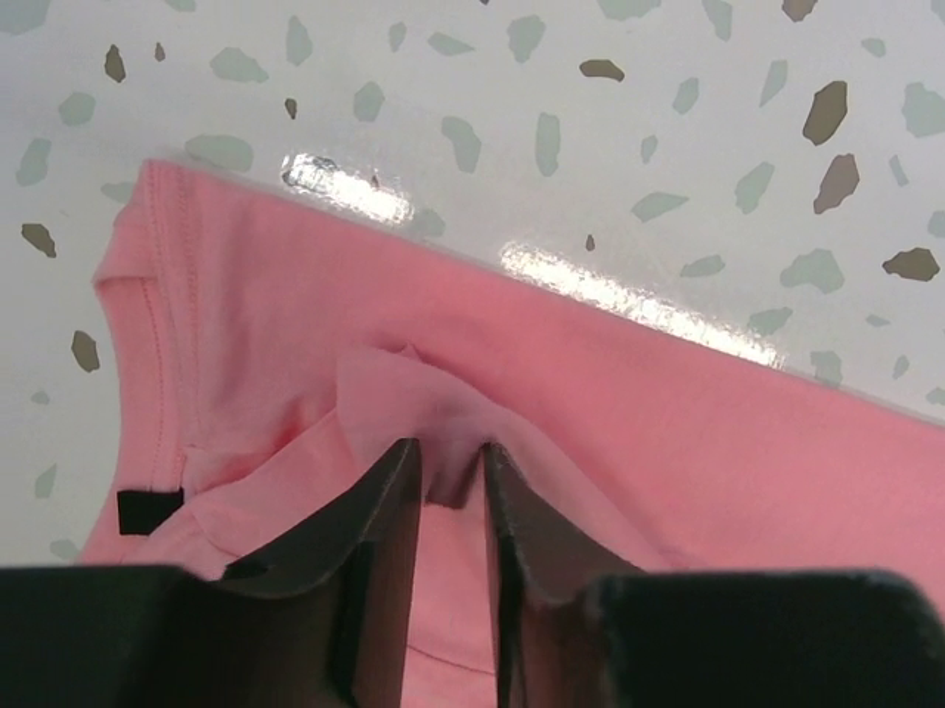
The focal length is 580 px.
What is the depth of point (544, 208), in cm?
18.7
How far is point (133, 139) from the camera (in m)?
0.179
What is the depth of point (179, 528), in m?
0.192
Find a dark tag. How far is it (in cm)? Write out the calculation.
Location: (148, 512)
Opposite edges: (119, 513), (173, 512)
Apparent size = √((173 − 119)² + (513 − 512)²) = 54 px
Actual size ≈ 1.9 cm
Depth = focal length × actual size ÷ apparent size = 580 × 1.9 ÷ 54 = 20.4 cm
